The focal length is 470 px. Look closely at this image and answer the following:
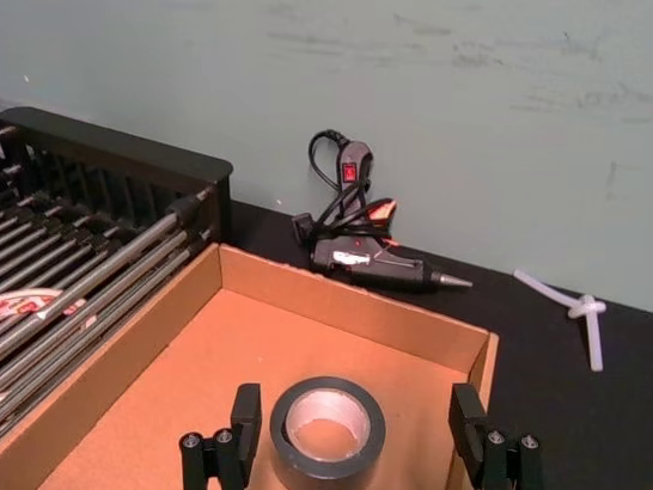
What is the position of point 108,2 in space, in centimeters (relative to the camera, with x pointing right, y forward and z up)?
(-18.5, 40.8, 20.6)

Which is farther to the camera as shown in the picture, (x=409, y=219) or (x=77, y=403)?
(x=409, y=219)

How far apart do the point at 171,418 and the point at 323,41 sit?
275 mm

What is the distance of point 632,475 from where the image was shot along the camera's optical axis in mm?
253

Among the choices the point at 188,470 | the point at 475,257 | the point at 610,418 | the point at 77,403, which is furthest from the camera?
the point at 475,257

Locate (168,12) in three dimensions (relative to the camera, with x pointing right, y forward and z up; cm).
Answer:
(-12.9, 38.9, 18.9)

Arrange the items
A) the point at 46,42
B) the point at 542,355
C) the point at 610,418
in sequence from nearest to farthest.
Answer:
the point at 610,418 → the point at 542,355 → the point at 46,42

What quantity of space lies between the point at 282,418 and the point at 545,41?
273 millimetres

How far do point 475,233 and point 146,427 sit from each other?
27.7 cm

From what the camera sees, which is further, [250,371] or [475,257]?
[475,257]

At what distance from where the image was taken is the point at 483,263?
39.6cm

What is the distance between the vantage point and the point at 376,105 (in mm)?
357

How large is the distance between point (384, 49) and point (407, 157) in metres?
0.081

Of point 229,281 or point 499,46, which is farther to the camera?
point 229,281

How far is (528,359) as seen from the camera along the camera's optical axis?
1.051 feet

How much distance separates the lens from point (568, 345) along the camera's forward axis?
33.2 centimetres

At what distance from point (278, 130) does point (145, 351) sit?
0.212 metres

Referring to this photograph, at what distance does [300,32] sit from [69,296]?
0.242m

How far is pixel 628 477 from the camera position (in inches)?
9.92

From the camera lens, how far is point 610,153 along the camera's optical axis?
0.309 m

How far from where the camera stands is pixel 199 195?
31.8 centimetres

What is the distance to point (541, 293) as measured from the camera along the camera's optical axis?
37.7 centimetres

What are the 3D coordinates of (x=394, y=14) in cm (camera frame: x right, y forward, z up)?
(4.6, 31.9, 15.5)
